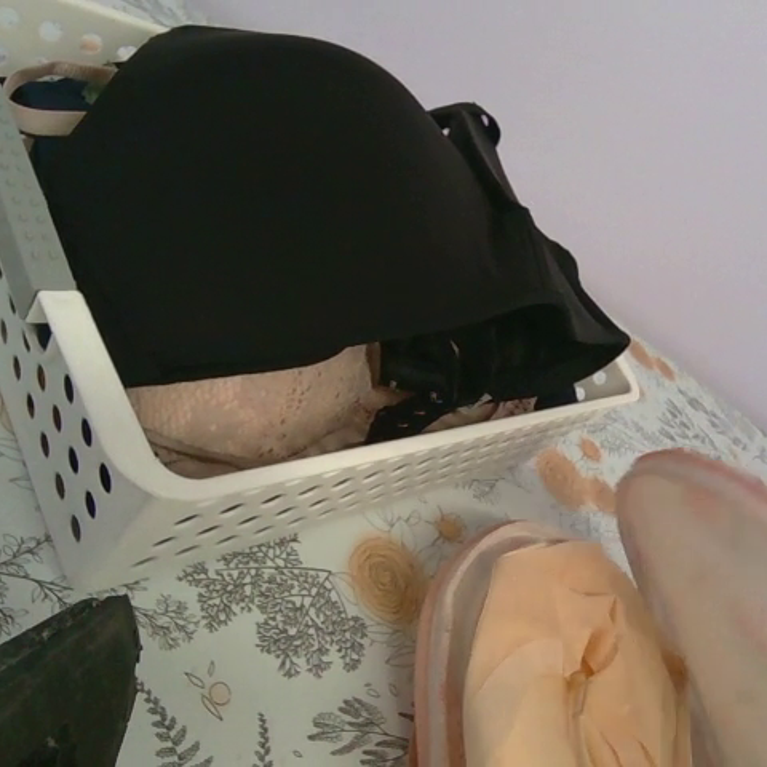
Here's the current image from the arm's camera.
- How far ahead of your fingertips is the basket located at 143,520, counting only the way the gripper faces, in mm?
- Roughly 71 millimeters
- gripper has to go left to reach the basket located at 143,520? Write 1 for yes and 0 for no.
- 1
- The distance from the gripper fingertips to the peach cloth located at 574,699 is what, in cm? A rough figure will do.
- Roughly 21 centimeters
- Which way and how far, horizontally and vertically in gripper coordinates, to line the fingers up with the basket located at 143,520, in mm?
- Left by 79 millimeters / down by 35 millimeters
